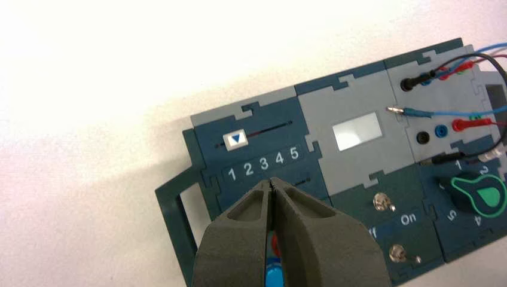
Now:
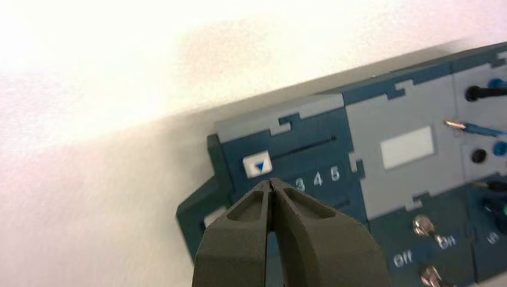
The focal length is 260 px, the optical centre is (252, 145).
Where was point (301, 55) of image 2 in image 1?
[269, 69]
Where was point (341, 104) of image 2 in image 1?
[294, 94]
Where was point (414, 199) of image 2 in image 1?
[370, 177]
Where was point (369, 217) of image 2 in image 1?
[330, 193]
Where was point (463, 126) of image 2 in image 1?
[402, 110]
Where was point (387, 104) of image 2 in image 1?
[334, 94]
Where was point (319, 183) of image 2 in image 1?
[280, 161]
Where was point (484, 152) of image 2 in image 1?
[427, 134]
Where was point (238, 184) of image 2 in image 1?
[209, 162]
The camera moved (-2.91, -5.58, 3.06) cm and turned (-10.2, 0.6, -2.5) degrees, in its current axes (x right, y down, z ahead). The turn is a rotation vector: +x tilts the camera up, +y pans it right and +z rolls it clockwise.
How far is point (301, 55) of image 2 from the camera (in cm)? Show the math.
Same point in image 1: (269, 69)
Lens distortion: small
Without the rotation = (269, 69) rotated by (10.2, -0.6, 2.5) degrees = (272, 16)
Disparity in y = 16 - 55 = -39 px
Pixels from centre = 16 - 145 = -129 px
Depth = (focal length * move down - pixels from centre * move ahead) / disparity = (260 * (-5.58) - (-129) * 3.06) / (-39) = (-1450.8 - (-394.74)) / (-39) = -1056.06 / (-39) = 27.1 cm
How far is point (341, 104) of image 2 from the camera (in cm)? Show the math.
Same point in image 1: (294, 94)
Lens distortion: small
Without the rotation = (294, 94) rotated by (10.2, -0.6, 2.5) degrees = (297, 46)
Disparity in y = 46 - 104 = -58 px
Pixels from centre = 46 - 145 = -99 px
Depth = (focal length * move down - pixels from centre * move ahead) / disparity = (260 * (-5.58) - (-99) * 3.06) / (-58) = (-1450.8 - (-302.94)) / (-58) = -1147.86 / (-58) = 19.8 cm
